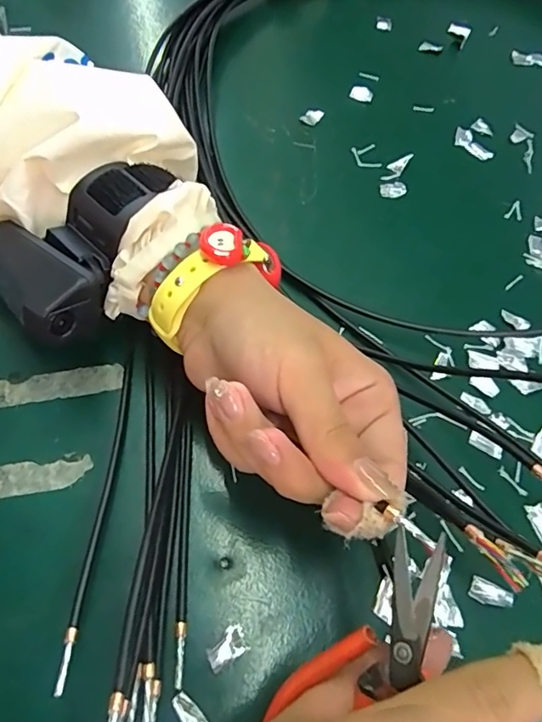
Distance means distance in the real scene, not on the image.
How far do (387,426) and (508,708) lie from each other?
8.6 centimetres

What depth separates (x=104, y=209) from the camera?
22.3 centimetres

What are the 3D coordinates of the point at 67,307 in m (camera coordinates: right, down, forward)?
(-0.083, -0.022, 0.208)

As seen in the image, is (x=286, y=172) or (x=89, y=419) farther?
(x=286, y=172)

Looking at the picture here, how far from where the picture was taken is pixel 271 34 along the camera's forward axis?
444 millimetres

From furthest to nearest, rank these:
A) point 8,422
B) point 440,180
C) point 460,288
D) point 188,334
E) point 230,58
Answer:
point 230,58 > point 440,180 > point 460,288 > point 8,422 > point 188,334

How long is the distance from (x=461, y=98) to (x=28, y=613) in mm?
421

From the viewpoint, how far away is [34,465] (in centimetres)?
23.3

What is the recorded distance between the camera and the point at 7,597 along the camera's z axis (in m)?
0.208

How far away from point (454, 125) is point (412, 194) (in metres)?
0.080

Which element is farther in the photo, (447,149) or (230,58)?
(230,58)

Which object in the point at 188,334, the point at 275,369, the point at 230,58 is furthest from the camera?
the point at 230,58

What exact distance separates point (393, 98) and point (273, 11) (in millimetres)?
143

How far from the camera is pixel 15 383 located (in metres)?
0.252

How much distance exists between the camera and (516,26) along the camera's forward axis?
1.474ft

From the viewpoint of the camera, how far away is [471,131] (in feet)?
1.218

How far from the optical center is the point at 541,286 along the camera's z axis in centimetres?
31.1

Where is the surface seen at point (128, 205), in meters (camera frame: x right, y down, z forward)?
(-0.061, -0.067, 0.219)

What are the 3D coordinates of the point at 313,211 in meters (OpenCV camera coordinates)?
(0.026, -0.094, 0.326)

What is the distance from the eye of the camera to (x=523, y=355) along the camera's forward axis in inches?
11.19

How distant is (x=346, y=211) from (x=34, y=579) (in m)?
0.264

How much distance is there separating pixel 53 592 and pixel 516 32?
1.731 feet
